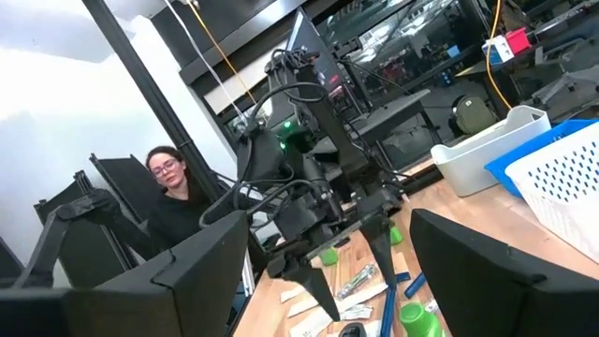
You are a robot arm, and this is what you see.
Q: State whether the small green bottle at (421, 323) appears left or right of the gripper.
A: right
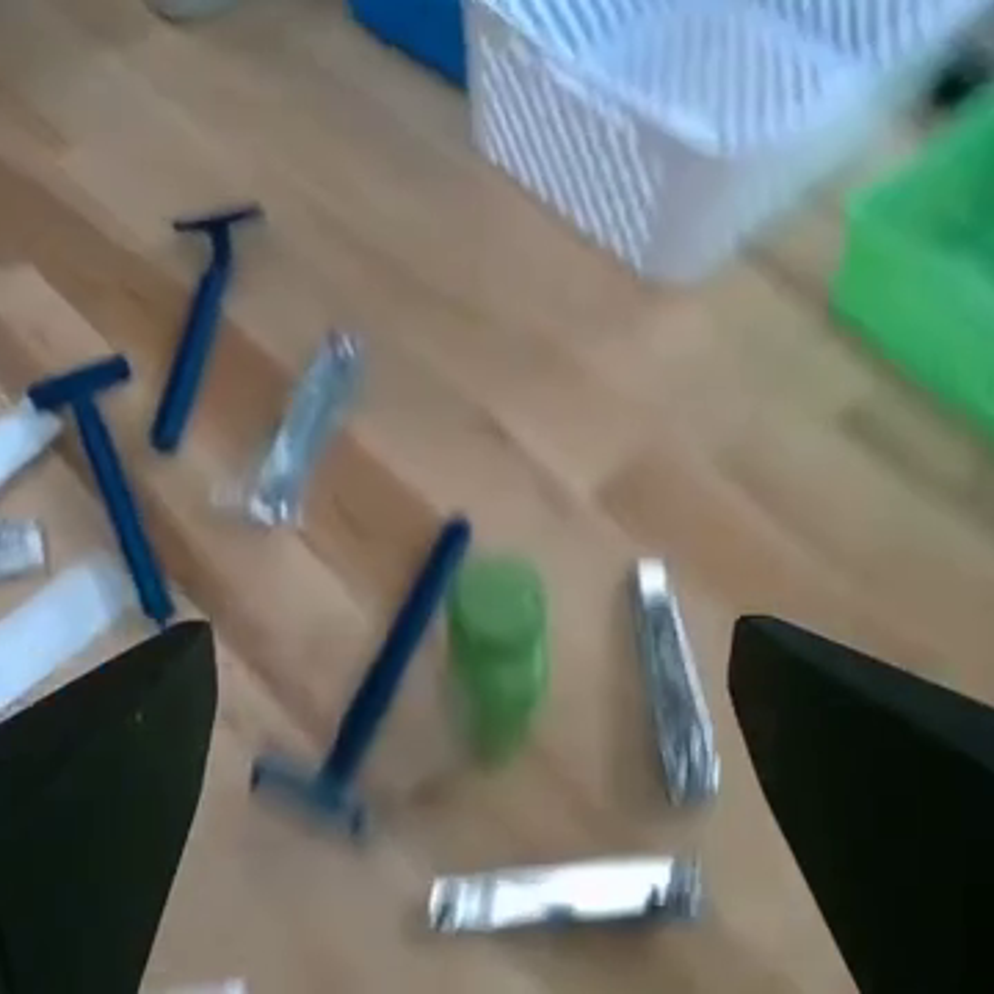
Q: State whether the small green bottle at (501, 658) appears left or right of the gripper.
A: right
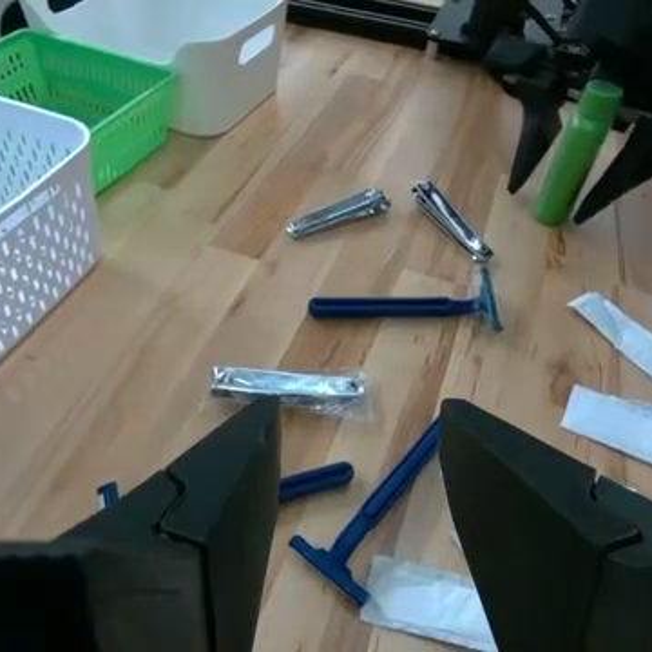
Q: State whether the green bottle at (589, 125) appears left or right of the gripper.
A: right
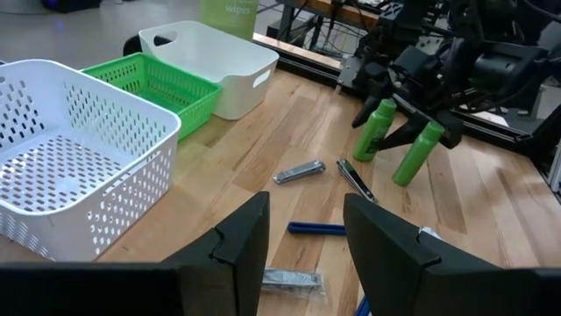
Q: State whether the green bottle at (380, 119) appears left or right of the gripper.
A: right
